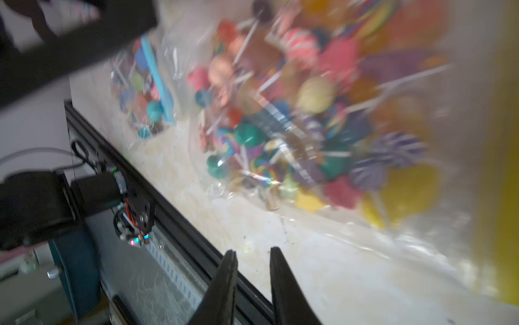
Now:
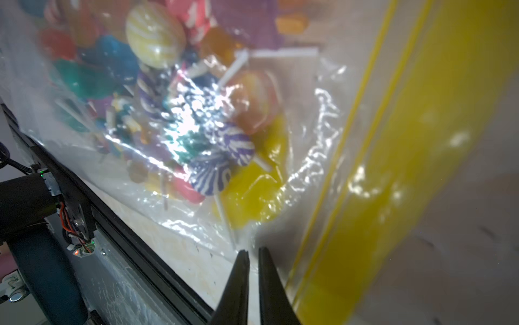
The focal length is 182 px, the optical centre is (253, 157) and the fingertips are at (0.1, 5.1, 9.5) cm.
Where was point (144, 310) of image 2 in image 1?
[192, 299]
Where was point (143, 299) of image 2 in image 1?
[196, 289]
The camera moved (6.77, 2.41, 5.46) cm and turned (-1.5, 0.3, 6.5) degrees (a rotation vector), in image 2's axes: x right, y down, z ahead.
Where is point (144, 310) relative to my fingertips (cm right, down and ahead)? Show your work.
Match in image 1: (192, 299)
Lens distortion: small
With the camera's turn undone = (192, 299) rotated by (1.5, -0.3, -6.5) degrees = (208, 298)
Parallax in x = 208 - 144 = 64 px
Pixels from centre = 208 - 253 = -45 px
Depth = (focal length * move right - pixels from centre * move ahead) / parallax = (182 * 6.77 - (-45) * 5.46) / 64 = (1232.14 - (-245.7)) / 64 = 1477.84 / 64 = 23.1 cm
Right of the camera ~ -13.8 cm
Down from the camera ~ 18.2 cm
Offset = (right, down, depth) - fingertips = (-13.8, 18.2, 23.1) - (0.1, 5.1, 9.5) = (-13.9, 13.1, 13.6) cm
Between the fingers? no
